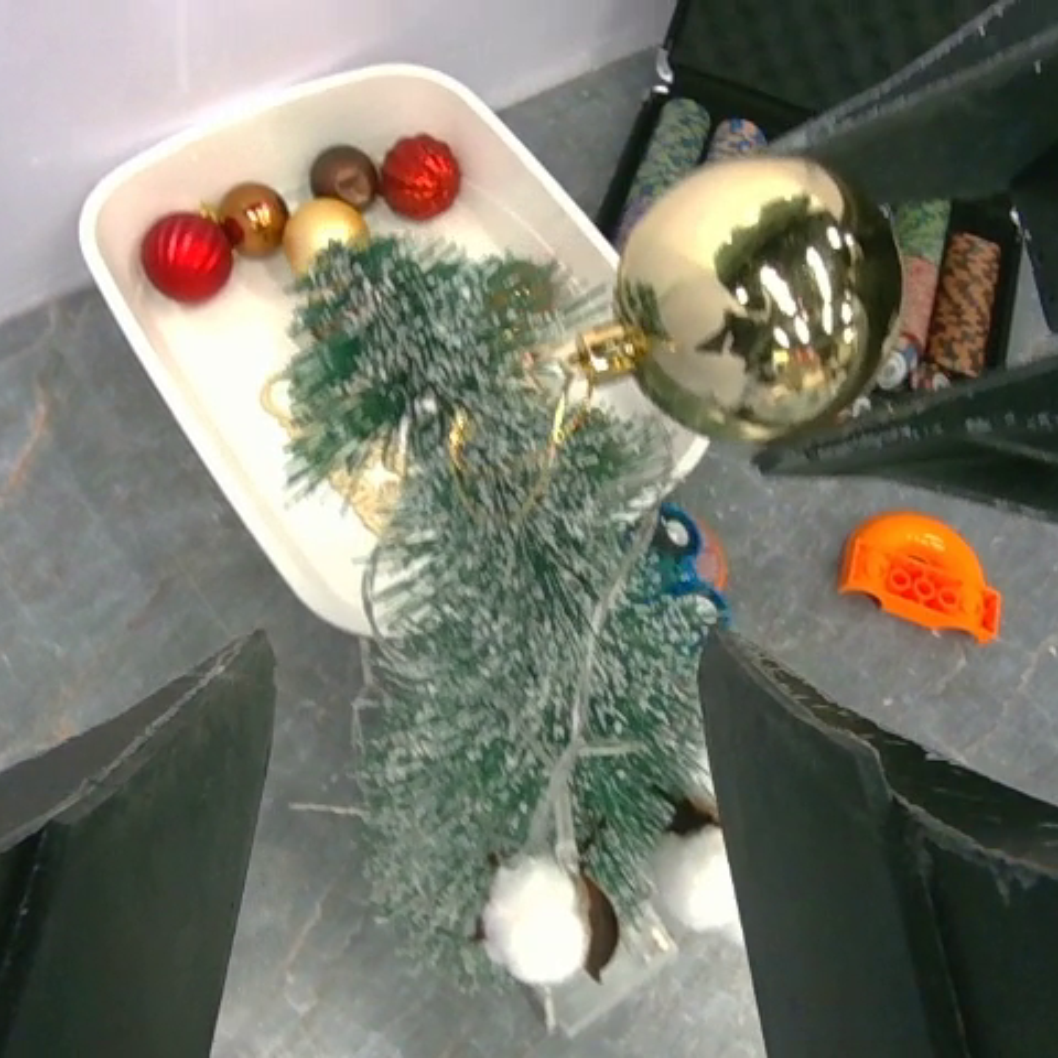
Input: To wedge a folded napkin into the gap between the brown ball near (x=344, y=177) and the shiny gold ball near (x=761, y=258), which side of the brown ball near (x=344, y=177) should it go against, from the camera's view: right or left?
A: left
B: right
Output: B
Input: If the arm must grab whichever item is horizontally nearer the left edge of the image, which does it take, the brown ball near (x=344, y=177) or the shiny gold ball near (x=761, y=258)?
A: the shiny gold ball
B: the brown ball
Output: B
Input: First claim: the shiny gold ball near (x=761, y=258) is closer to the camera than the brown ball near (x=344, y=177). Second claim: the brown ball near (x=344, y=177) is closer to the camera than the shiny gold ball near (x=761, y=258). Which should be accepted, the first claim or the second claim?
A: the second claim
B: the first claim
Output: B
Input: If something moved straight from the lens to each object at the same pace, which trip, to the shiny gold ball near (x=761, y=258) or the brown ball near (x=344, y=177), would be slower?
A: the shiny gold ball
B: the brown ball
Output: B
